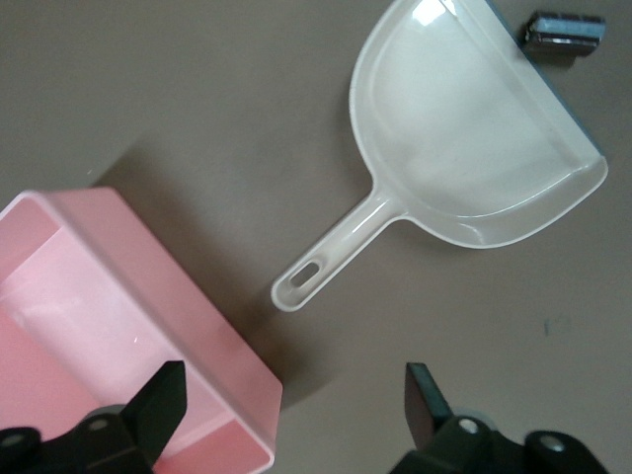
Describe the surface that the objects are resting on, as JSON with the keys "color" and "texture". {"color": "grey", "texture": "smooth"}
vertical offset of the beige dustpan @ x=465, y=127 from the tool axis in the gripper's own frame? Estimate: 0.147 m up.
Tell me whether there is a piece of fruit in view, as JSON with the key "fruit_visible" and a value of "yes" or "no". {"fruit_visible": "no"}
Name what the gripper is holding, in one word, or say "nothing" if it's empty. nothing
